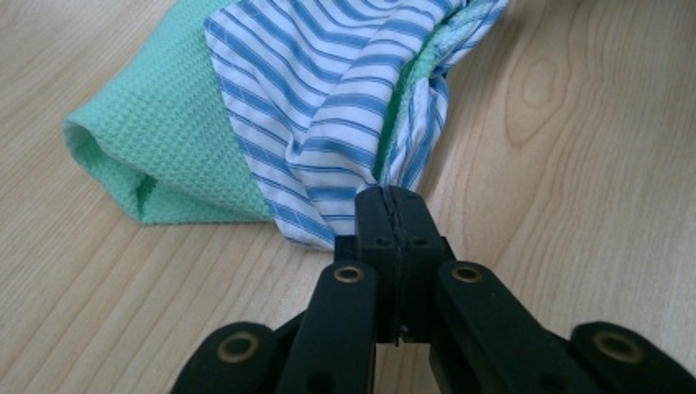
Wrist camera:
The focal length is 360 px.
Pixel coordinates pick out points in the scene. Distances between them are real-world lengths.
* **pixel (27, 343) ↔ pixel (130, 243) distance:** 5 cm
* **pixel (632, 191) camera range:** 12 cm
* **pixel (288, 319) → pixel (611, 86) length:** 15 cm
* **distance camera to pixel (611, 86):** 14 cm
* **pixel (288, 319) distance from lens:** 12 cm
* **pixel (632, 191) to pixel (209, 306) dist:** 15 cm
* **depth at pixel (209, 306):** 12 cm
